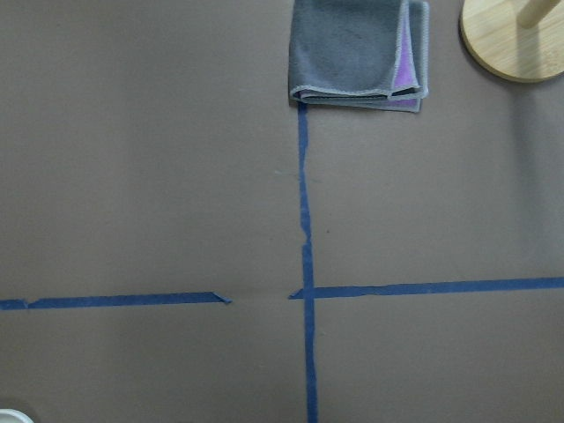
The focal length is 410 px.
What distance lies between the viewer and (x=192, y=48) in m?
0.42

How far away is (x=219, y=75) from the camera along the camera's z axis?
41.9cm

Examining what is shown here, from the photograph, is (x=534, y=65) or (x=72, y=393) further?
(x=534, y=65)

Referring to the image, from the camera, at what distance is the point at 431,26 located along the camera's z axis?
422mm

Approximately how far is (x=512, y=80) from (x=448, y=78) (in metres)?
0.06

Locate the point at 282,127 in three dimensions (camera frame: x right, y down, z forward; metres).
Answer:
(-0.001, -0.083, 0.409)

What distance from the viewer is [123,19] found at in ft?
1.41

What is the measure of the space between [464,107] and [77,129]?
0.39 meters

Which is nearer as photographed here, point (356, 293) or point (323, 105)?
point (356, 293)

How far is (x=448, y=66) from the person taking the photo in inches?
16.34

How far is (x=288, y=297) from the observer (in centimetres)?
38.4

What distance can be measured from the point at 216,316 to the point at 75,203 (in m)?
0.18

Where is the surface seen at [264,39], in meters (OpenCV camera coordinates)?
(-0.019, -0.178, 0.423)

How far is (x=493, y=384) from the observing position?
36.9 cm

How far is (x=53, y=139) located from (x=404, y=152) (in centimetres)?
35.3

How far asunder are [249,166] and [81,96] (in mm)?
189

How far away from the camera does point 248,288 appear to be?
0.39m

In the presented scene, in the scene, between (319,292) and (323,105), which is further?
(323,105)

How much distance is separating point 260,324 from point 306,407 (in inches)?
3.32

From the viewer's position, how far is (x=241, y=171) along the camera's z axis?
403mm

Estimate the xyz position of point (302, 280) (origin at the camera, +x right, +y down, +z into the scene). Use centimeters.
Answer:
(1.9, 6.7, 38.7)
